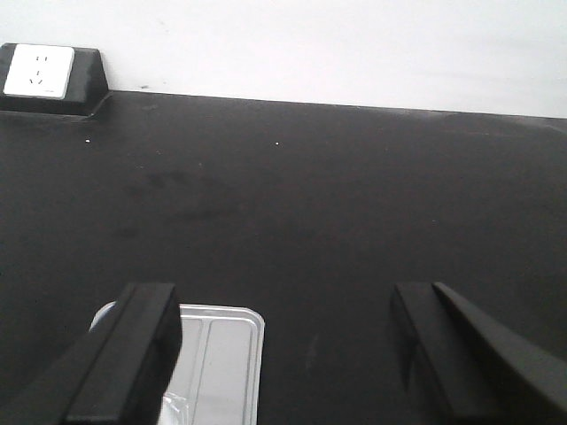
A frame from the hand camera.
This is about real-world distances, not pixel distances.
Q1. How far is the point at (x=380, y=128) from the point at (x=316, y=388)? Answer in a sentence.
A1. It comes to 44.1 cm.

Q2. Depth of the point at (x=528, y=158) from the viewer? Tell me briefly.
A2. Approximately 64.5 cm.

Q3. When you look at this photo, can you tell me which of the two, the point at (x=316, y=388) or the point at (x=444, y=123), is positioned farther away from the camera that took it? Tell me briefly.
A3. The point at (x=444, y=123), I'd say.

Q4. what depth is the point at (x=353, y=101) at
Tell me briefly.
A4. 73.5 cm, roughly.

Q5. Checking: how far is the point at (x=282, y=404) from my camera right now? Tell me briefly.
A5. About 34.3 cm.

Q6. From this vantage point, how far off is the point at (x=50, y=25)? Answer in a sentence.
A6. The depth is 67.2 cm.

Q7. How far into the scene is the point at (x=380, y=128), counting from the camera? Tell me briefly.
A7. 68.7 cm, roughly.

